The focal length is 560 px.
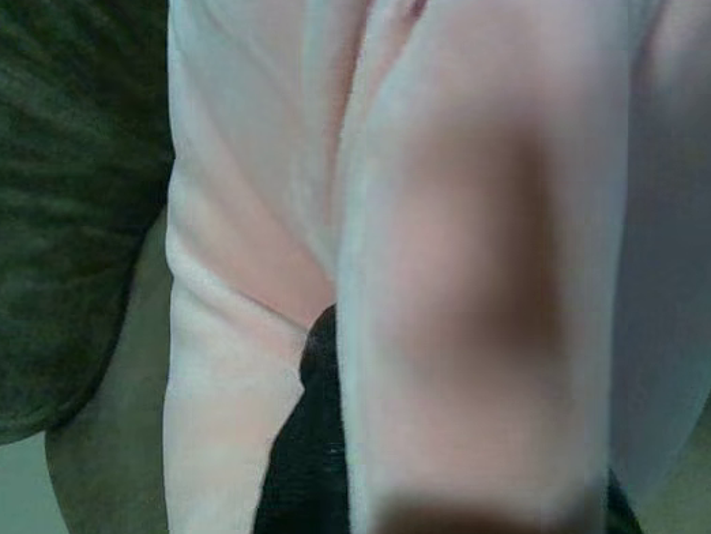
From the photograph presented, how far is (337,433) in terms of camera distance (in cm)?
6.3

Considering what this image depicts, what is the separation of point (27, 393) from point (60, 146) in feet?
0.697

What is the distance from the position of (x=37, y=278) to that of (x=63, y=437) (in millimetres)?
178

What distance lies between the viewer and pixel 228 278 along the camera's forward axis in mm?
129

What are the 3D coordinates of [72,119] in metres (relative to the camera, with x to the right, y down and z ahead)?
(-0.236, -0.123, 0.477)

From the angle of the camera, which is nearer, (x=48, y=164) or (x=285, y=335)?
(x=285, y=335)

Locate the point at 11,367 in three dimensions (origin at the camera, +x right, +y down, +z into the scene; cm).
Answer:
(-28.4, 8.3, 46.4)

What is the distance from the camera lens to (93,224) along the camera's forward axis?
1.709ft

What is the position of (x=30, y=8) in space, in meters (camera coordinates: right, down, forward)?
(-0.237, -0.189, 0.421)

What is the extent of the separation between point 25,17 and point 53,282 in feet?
0.695

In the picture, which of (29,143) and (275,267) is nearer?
(275,267)

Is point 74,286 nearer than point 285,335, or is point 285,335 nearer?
point 285,335

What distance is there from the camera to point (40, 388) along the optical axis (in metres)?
0.487

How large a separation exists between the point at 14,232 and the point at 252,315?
1.409ft

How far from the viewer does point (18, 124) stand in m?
0.456

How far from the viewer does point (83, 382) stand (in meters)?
0.523

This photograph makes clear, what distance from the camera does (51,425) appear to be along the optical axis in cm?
53.4

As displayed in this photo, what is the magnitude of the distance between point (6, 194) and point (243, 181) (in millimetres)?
435

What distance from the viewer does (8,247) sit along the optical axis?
46.4 centimetres

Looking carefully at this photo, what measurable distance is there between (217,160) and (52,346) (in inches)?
17.76

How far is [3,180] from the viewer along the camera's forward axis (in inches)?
18.03
